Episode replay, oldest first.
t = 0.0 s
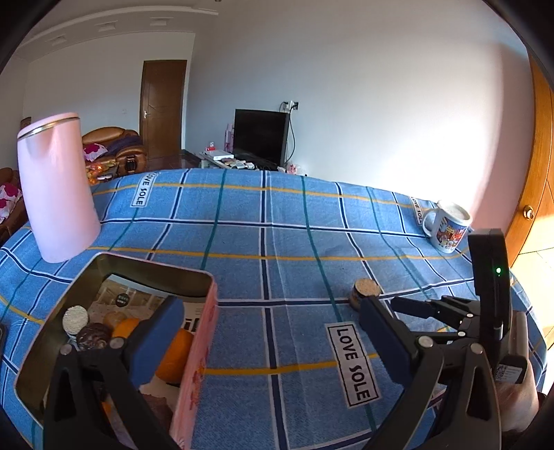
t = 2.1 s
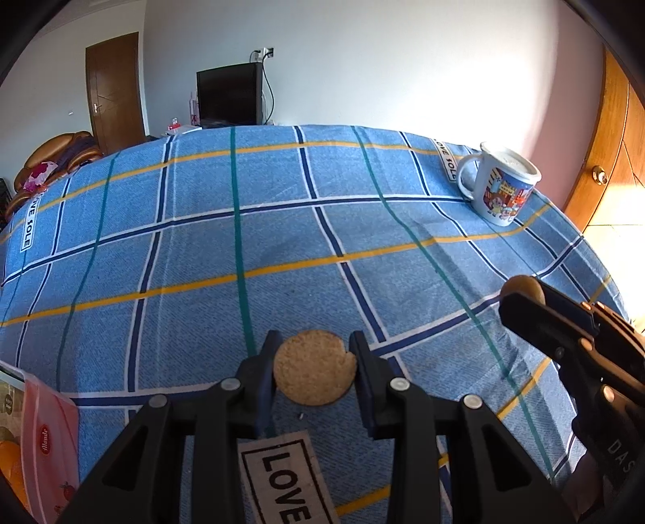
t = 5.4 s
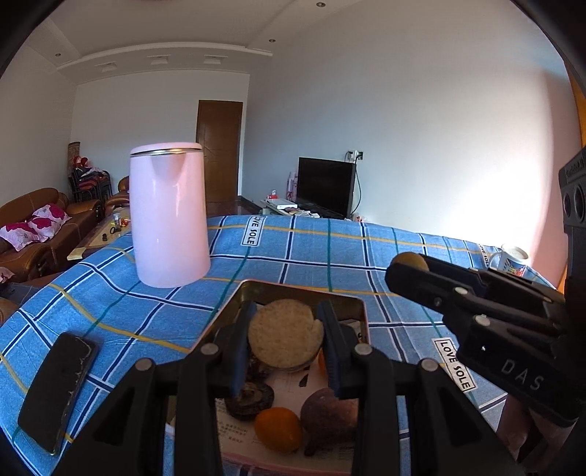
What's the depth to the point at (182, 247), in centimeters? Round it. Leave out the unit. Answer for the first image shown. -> 28
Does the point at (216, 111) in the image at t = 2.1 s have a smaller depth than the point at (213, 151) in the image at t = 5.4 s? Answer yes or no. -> Yes
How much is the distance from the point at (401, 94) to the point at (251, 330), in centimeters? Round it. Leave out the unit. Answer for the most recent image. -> 179
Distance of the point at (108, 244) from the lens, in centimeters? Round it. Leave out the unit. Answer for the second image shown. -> 18
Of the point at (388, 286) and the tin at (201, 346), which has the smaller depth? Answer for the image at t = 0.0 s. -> tin at (201, 346)
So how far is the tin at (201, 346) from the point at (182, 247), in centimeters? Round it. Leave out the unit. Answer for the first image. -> 18
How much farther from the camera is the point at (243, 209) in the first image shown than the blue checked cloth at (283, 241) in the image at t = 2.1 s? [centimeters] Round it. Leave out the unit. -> 16
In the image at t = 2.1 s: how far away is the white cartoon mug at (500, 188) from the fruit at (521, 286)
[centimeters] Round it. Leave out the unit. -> 23
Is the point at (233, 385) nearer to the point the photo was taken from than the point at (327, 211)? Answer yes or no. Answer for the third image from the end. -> Yes
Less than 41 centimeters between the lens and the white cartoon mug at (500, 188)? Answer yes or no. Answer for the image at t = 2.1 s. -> Yes
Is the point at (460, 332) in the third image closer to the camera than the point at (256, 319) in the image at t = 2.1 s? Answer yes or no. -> Yes
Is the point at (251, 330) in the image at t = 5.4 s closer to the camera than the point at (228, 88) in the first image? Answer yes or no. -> Yes
